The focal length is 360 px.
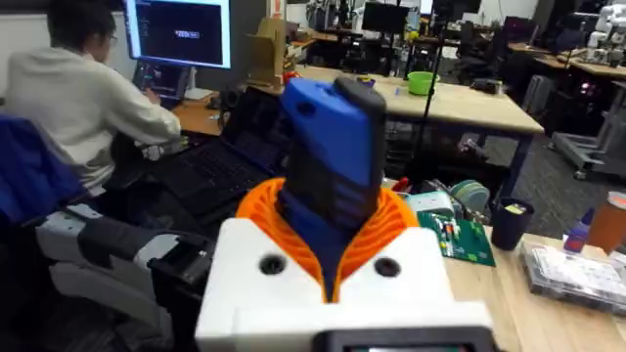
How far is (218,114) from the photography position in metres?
1.815

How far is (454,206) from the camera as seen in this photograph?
1.041 m

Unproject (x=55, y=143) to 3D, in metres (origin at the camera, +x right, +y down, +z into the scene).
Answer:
(-0.962, -0.102, 1.312)

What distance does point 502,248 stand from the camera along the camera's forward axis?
2.697 feet

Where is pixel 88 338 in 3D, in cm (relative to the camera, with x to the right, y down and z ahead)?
(-95.5, 70.3, 149.2)

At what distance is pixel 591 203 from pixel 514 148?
1.086 meters

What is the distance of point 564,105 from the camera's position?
4.453 meters

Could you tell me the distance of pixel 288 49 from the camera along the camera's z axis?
9.187 feet

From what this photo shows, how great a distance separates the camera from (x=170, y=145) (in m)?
1.585

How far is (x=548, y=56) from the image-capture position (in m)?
5.419

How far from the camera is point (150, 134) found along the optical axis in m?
1.479

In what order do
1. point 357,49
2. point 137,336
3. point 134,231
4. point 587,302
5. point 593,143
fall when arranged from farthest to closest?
point 593,143, point 357,49, point 137,336, point 587,302, point 134,231

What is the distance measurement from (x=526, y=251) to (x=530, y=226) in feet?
7.399

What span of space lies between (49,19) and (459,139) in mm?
2683

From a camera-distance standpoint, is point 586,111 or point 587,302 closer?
point 587,302

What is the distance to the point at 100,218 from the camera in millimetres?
462

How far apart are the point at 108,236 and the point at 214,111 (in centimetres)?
149.6

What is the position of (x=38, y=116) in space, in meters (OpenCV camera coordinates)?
(-1.029, -0.200, 1.319)

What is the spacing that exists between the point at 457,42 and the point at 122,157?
6.216 m

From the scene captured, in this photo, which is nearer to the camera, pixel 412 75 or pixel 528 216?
pixel 528 216

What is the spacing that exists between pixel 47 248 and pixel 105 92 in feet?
3.591

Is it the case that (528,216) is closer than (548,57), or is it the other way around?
(528,216)

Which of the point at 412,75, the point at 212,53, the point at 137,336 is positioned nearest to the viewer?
the point at 137,336
